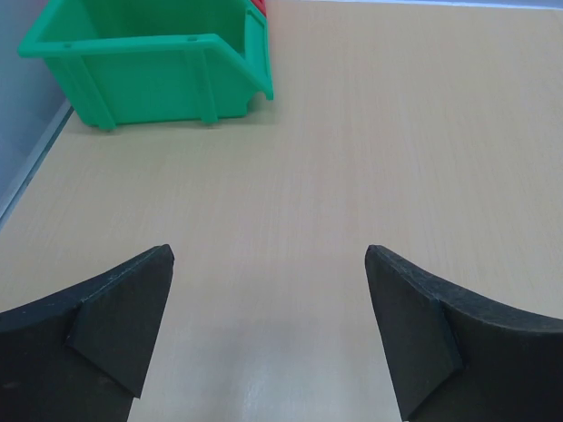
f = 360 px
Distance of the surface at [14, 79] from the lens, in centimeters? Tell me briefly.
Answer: Depth: 32.4 centimeters.
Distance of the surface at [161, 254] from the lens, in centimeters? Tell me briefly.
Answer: Depth: 13.8 centimeters.
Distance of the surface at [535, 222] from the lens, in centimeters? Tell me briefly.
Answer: Depth: 25.0 centimeters.
